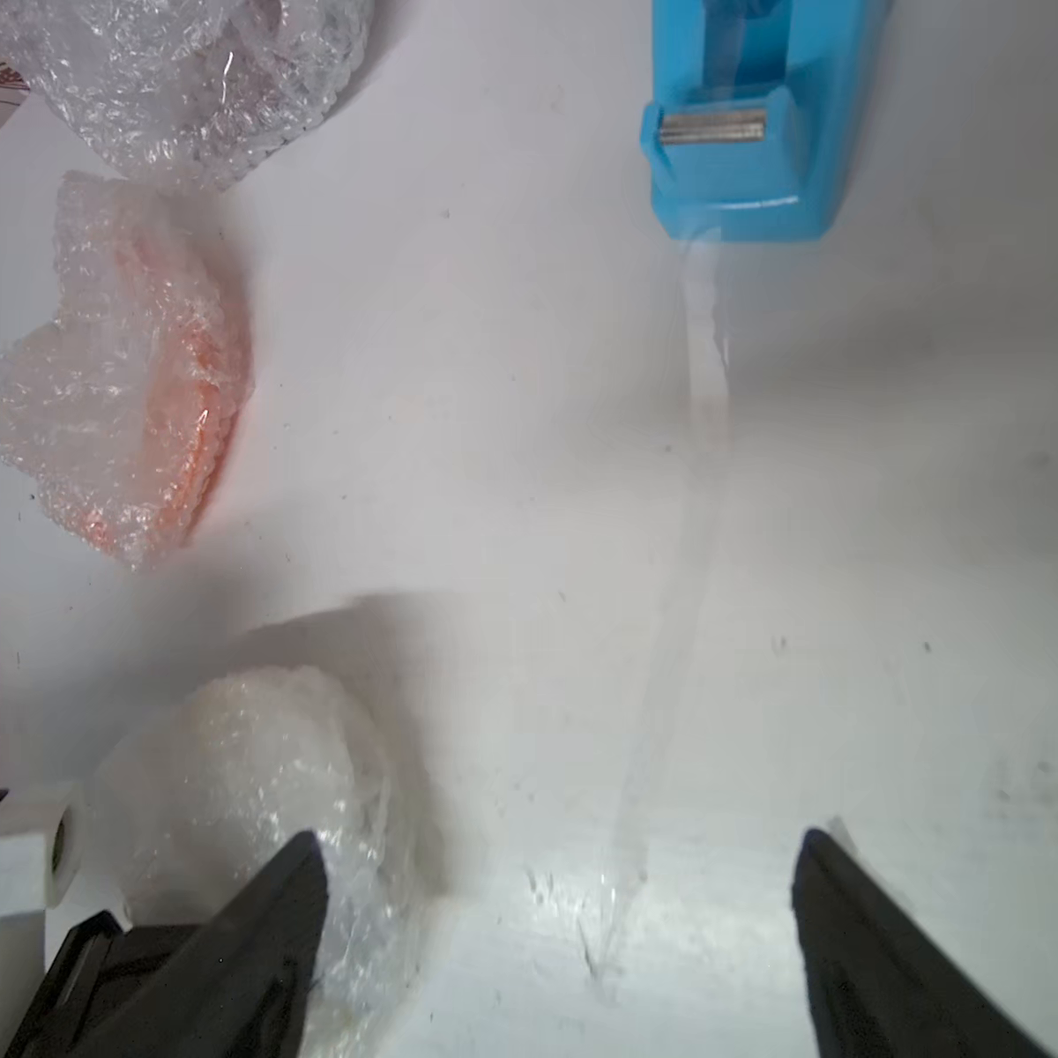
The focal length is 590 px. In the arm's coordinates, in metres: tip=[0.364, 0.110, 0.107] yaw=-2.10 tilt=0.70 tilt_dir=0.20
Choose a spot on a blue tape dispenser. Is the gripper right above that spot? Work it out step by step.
Blue tape dispenser: pixel (744, 165)
Going straight down, the gripper lands at: (717, 719)
Error right in the picture: about 0.017 m
Error up in the picture: about 0.134 m
Picture right, in the arm's axes = (cos(yaw), sin(yaw)) = (cos(-2.10), sin(-2.10)) = (-0.505, -0.863)
Picture up, in the arm's axes = (-sin(yaw), cos(yaw)) = (0.863, -0.505)
Move = error right * picture right + error up * picture up = 0.017 * (-0.505, -0.863) + 0.134 * (0.863, -0.505) = (0.107, -0.082) m
New position = tip + move = (0.364, 0.110) + (0.107, -0.082) = (0.471, 0.028) m
Length of the move = sqrt(0.107^2 + (-0.082)^2) = 0.135 m
Lined up (within 0.02 m)? 0.135 >= 0.02, so no
